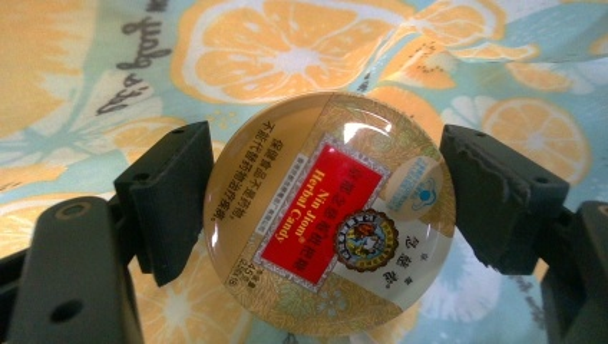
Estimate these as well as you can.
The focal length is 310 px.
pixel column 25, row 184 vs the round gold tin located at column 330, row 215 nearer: the round gold tin located at column 330, row 215
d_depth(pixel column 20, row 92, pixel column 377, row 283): 67 mm
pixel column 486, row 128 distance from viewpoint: 148 mm
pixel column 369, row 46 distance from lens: 173 mm
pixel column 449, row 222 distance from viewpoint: 81 mm
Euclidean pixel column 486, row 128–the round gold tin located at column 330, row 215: 112 mm
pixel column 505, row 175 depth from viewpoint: 73 mm
